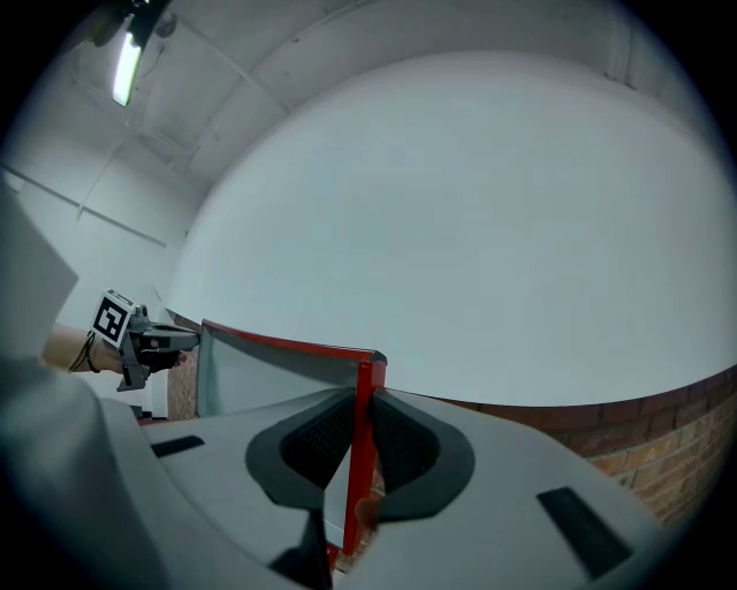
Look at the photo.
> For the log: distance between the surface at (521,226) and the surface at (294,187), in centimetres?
47.6 cm or so.
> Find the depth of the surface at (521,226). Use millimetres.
About 152 mm.
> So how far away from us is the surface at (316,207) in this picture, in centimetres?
I'd say 31.0 cm.
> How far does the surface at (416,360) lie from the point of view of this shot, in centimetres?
The camera is 16.6 cm from the surface at (416,360).
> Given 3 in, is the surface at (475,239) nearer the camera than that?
no
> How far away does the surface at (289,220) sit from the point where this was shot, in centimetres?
Depth: 33.9 cm.
